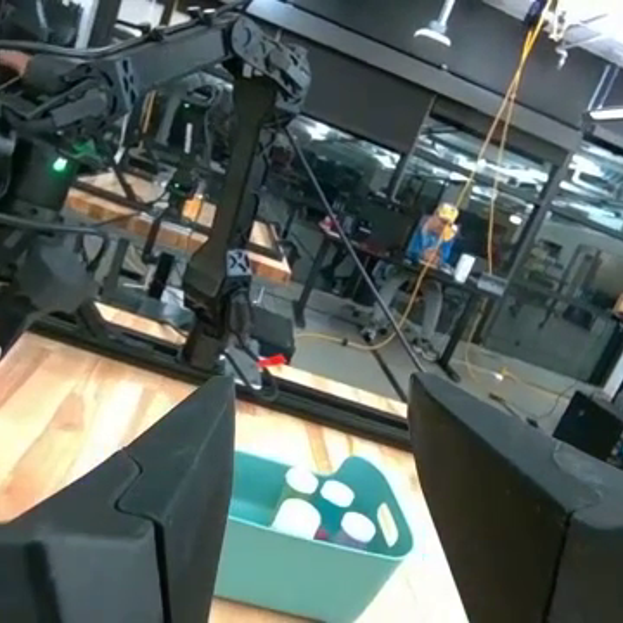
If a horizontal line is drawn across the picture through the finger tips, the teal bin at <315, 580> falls below it.
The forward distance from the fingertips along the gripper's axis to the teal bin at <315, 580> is 19.8 centimetres.
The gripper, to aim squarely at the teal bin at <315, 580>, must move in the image down.
